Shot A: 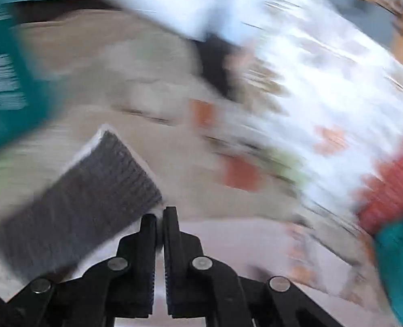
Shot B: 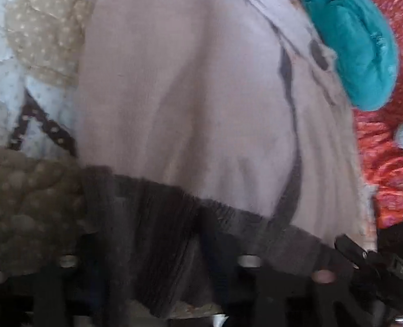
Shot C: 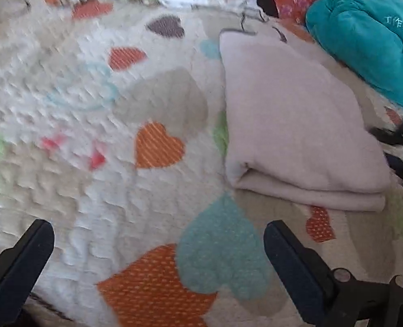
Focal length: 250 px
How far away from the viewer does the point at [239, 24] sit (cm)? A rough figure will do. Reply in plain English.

About 44 cm from the camera.

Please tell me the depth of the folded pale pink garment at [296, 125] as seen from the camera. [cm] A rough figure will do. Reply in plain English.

Maybe 26 cm.

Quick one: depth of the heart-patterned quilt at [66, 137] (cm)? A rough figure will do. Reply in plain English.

Roughly 23 cm from the viewpoint.

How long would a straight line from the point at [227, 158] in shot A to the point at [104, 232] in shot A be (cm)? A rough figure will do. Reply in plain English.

The distance is about 32 cm.

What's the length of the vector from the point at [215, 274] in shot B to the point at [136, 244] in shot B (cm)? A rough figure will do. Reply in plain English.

roughly 4 cm

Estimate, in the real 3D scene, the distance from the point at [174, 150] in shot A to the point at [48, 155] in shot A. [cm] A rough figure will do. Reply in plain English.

The distance is about 18 cm.

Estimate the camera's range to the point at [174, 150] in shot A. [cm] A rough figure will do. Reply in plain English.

That's 37 cm.

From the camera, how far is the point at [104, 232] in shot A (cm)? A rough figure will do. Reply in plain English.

Approximately 13 cm.

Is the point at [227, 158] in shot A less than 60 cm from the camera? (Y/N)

Y

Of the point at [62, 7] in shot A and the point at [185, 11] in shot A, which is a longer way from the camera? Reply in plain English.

The point at [185, 11] in shot A lies farther out.

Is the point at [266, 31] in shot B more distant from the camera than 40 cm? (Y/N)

N

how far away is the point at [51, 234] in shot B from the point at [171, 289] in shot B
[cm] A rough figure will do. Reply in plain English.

The distance is about 6 cm.

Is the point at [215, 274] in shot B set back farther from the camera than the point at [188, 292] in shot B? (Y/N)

N

